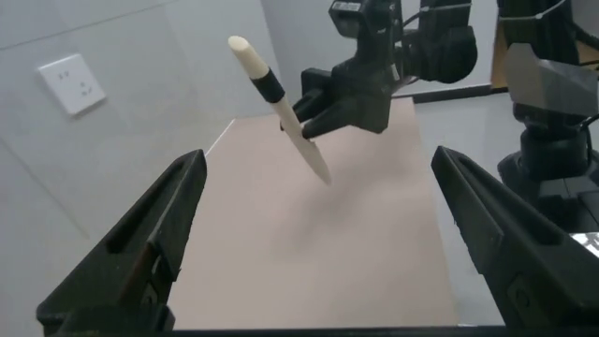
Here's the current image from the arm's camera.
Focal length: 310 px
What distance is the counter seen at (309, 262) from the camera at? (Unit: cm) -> About 47.2 cm
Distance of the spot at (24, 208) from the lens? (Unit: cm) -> About 44.9 cm
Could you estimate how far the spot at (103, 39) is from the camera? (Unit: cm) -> About 58.4 cm
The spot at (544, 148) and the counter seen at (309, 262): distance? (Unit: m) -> About 0.394 m
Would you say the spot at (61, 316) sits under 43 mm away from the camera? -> Nope
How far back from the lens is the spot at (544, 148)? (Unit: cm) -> About 44.5 cm
